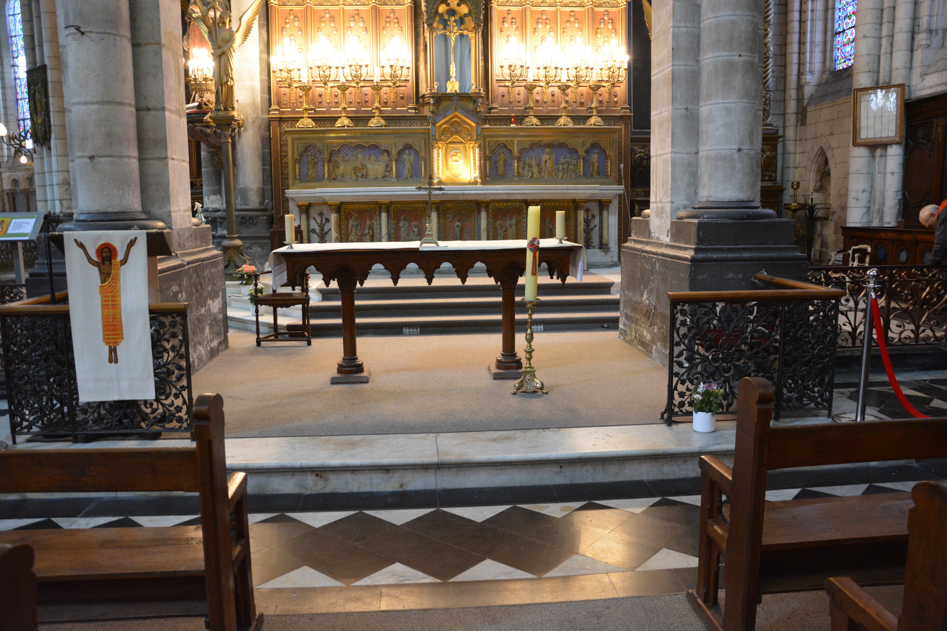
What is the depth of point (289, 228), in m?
5.977
